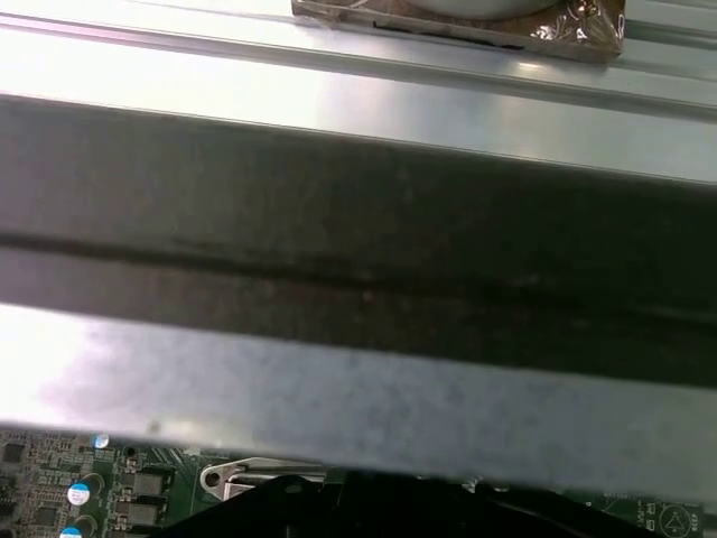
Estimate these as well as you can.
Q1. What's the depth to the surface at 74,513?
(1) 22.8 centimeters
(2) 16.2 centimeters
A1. 2

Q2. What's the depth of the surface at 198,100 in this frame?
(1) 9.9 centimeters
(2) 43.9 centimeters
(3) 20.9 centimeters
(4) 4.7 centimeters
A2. 3

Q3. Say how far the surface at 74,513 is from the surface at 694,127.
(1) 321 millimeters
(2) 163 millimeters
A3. 1

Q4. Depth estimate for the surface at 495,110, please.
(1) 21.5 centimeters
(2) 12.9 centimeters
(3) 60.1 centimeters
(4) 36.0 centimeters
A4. 1

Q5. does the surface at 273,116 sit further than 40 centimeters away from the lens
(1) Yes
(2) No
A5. 2

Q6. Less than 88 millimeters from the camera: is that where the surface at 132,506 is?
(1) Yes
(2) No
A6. 2

